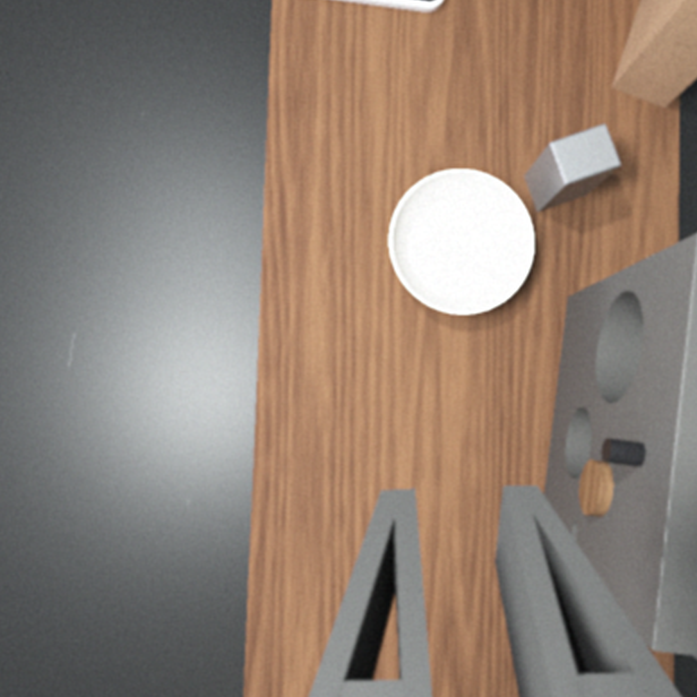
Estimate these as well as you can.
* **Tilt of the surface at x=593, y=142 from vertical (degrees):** 90
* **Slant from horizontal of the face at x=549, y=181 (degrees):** 90
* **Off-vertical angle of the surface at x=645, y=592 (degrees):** 0
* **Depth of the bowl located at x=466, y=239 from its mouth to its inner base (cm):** 1.8
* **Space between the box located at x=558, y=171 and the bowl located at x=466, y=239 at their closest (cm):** 1.5
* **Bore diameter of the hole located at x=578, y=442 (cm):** 3.8
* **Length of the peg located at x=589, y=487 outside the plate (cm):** 0.6
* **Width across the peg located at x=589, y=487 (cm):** 2.6
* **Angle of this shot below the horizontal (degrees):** 85
